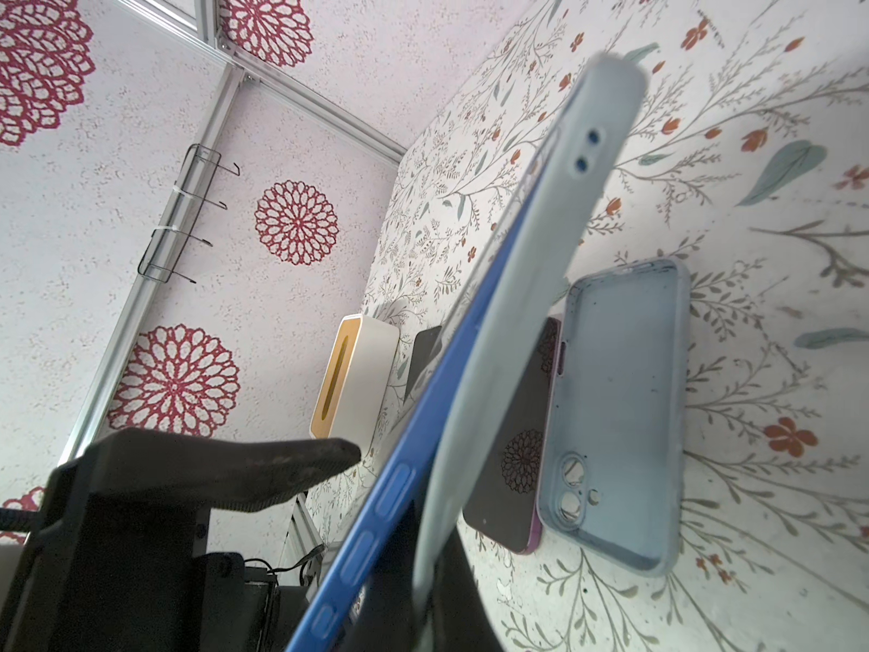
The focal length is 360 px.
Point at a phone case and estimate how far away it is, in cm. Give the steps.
Position in the image: (612, 456)
Opposite edges: (549, 409), (683, 418)
Size in pixels = sqrt((683 - 549)^2 + (418 - 409)^2) = 134 px
True size: about 7.7 cm
Distance from the camera = focal length * true size / size in pixels = 360 * 7.7 / 134 = 20.7 cm
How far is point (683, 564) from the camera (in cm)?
16.1
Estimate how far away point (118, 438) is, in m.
0.12
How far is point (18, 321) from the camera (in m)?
0.57
